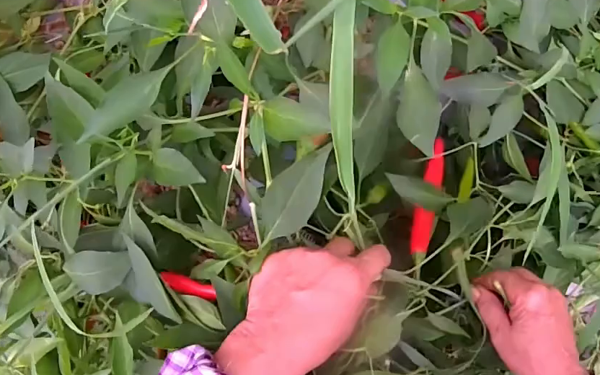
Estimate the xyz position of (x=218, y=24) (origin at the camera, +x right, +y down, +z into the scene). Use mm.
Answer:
(-48, -93, 240)

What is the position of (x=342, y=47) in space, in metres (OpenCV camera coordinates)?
(0.015, -0.053, 0.161)

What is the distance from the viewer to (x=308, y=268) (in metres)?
0.299

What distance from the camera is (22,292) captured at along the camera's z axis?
285 mm

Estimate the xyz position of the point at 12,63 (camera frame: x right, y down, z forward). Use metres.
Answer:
(-0.228, -0.099, 0.284)

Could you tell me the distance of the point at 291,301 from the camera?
290 millimetres

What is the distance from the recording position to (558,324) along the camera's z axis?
28.6 cm

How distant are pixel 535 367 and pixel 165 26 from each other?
1.154 ft

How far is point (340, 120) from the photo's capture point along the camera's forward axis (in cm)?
17.1

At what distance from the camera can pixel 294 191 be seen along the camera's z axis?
301 millimetres

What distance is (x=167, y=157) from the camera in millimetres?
305

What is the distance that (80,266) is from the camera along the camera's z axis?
310mm

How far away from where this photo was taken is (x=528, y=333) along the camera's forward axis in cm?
29.1
